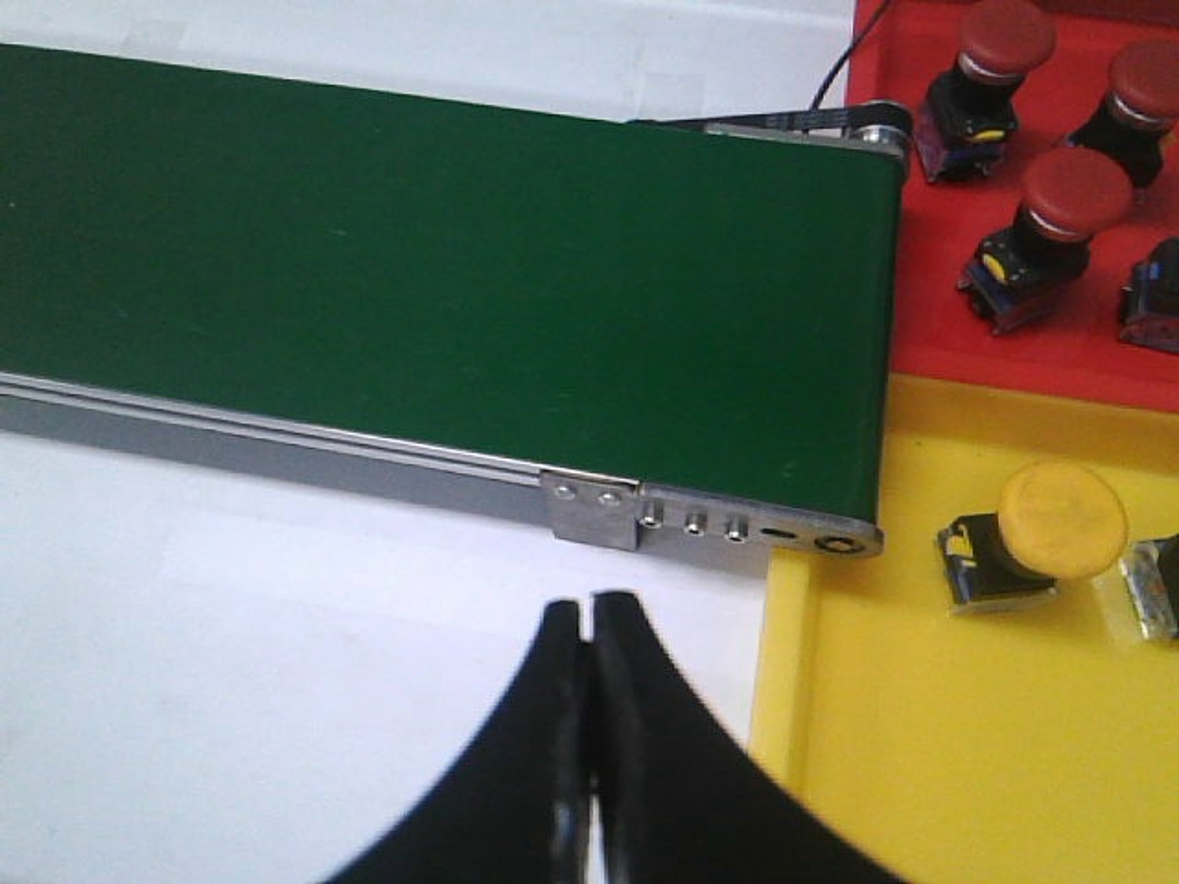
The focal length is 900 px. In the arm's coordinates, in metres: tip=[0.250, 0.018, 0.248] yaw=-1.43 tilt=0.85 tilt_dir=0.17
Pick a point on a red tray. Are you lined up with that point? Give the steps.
Red tray: at (1071, 354)
Going straight down, the gripper lands at: (626, 822)
Offset right in the picture ≈ 0.193 m
Offset up in the picture ≈ 0.179 m
Picture right, in the arm's axes = (cos(yaw), sin(yaw)) = (cos(-1.43), sin(-1.43)) = (0.140, -0.990)
Picture up, in the arm's axes = (-sin(yaw), cos(yaw)) = (0.990, 0.140)
Move = offset right × picture right + offset up × picture up = 0.193 × (0.140, -0.990) + 0.179 × (0.990, 0.140) = (0.204, -0.166) m
New position = tip + move = (0.250, 0.018) + (0.204, -0.166) = (0.454, -0.148) m
Length of the move = √(0.204² + (-0.166)²) = 0.263 m
Lined up (within 0.02 m)? 0.263 ≥ 0.02, so no
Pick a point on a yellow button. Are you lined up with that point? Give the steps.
Yellow button: at (1062, 520)
Going straight down, the gripper lands at: (626, 822)
Offset right in the picture ≈ 0.137 m
Offset up in the picture ≈ 0.078 m
Picture right, in the arm's axes = (cos(yaw), sin(yaw)) = (cos(-1.43), sin(-1.43)) = (0.140, -0.990)
Picture up, in the arm's axes = (-sin(yaw), cos(yaw)) = (0.990, 0.140)
Move = offset right × picture right + offset up × picture up = 0.137 × (0.140, -0.990) + 0.078 × (0.990, 0.140) = (0.096, -0.125) m
New position = tip + move = (0.250, 0.018) + (0.096, -0.125) = (0.346, -0.107) m
Length of the move = √(0.096² + (-0.125)²) = 0.158 m
Lined up (within 0.02 m)? 0.158 ≥ 0.02, so no
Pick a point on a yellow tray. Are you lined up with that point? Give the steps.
Yellow tray: at (980, 746)
Going straight down, the gripper lands at: (626, 822)
Offset right in the picture ≈ 0.127 m
Offset up in the picture ≈ 0.023 m
Picture right, in the arm's axes = (cos(yaw), sin(yaw)) = (cos(-1.43), sin(-1.43)) = (0.140, -0.990)
Picture up, in the arm's axes = (-sin(yaw), cos(yaw)) = (0.990, 0.140)
Move = offset right × picture right + offset up × picture up = 0.127 × (0.140, -0.990) + 0.023 × (0.990, 0.140) = (0.041, -0.123) m
New position = tip + move = (0.250, 0.018) + (0.041, -0.123) = (0.291, -0.105) m
Length of the move = √(0.041² + (-0.123)²) = 0.130 m
Lined up (within 0.02 m)? 0.130 ≥ 0.02, so no
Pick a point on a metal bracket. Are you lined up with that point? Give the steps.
Metal bracket: at (592, 507)
Going straight down, the gripper lands at: (626, 822)
Offset right in the picture ≈ -0.008 m
Offset up in the picture ≈ 0.098 m
Picture right, in the arm's axes = (cos(yaw), sin(yaw)) = (cos(-1.43), sin(-1.43)) = (0.140, -0.990)
Picture up, in the arm's axes = (-sin(yaw), cos(yaw)) = (0.990, 0.140)
Move = offset right × picture right + offset up × picture up = -0.008 × (0.140, -0.990) + 0.098 × (0.990, 0.140) = (0.096, 0.022) m
New position = tip + move = (0.250, 0.018) + (0.096, 0.022) = (0.346, 0.040) m
Length of the move = √(0.096² + 0.022²) = 0.098 m
Lined up (within 0.02 m)? 0.098 ≥ 0.02, so no
